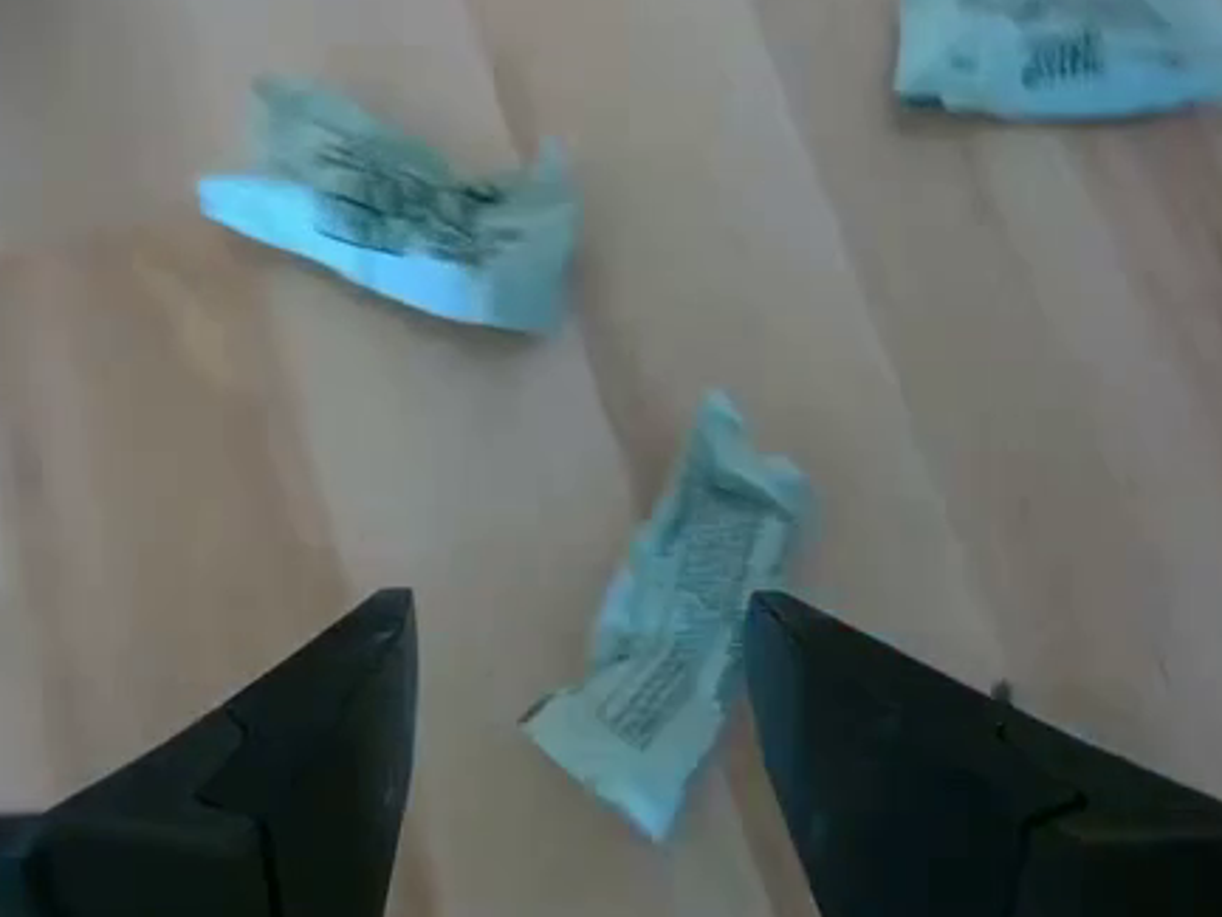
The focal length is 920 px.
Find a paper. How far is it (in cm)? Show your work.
Position in the image: (452, 241)
Edge pixels: (254, 170), (572, 249)
Apparent span = √((572 − 254)² + (249 − 170)²) = 328 px
True span ≈ 4.7 cm
Distance from the camera = focal length × true span ÷ apparent span = 920 × 4.7 ÷ 328 = 13.2 cm
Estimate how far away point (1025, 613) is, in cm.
13.7
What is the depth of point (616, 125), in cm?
14.5
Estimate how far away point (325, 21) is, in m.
0.144
